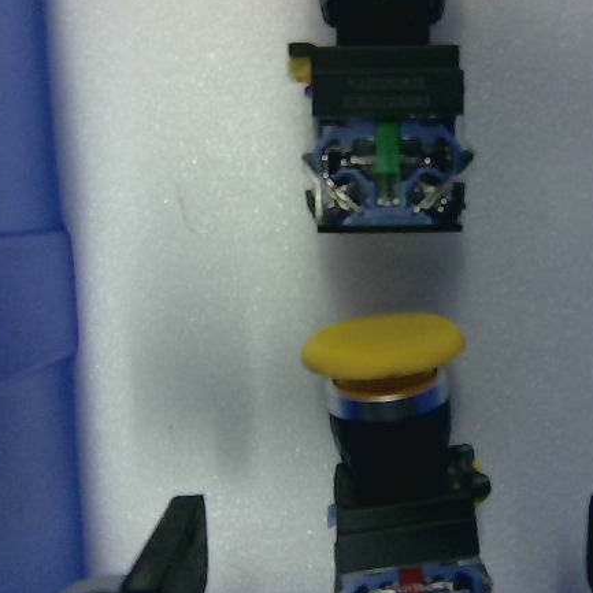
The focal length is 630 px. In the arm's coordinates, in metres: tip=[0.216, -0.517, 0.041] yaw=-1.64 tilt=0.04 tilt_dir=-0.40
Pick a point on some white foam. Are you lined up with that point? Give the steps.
White foam: at (571, 278)
Where the gripper would land: (403, 508)
Gap right in the picture ~ 0.048 m
Gap up in the picture ~ 0.055 m
Picture right, in the arm's axes = (cos(yaw), sin(yaw)) = (cos(-1.64), sin(-1.64)) = (-0.069, -0.998)
Picture up, in the arm's axes = (-sin(yaw), cos(yaw)) = (0.998, -0.069)
Move = gap right * picture right + gap up * picture up = 0.048 * (-0.069, -0.998) + 0.055 * (0.998, -0.069) = (0.052, -0.052) m
New position = tip + move = (0.216, -0.517) + (0.052, -0.052) = (0.268, -0.569) m
Length of the move = sqrt(0.052**2 + (-0.052)**2) = 0.074 m
Lined up (within 0.02 m)? 0.074 >= 0.02, so no
